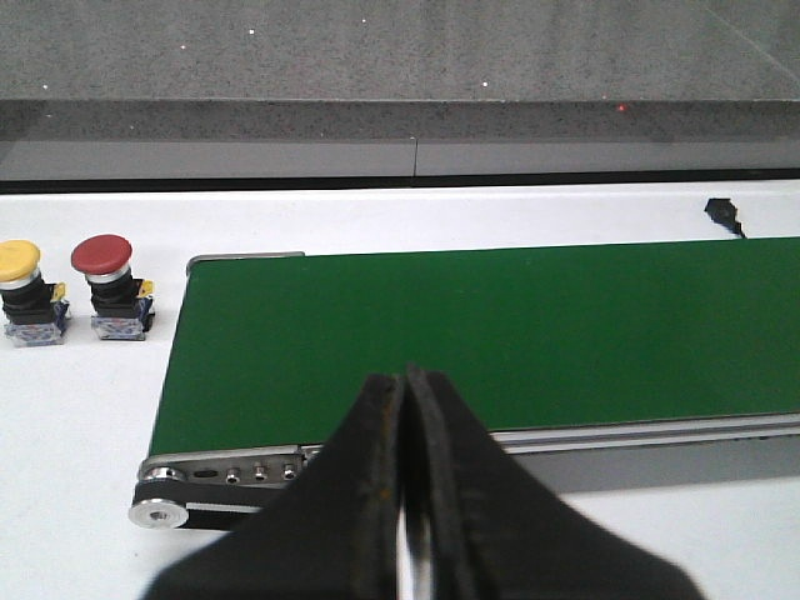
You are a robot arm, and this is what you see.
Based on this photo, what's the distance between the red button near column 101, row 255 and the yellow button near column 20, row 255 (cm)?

5.3 centimetres

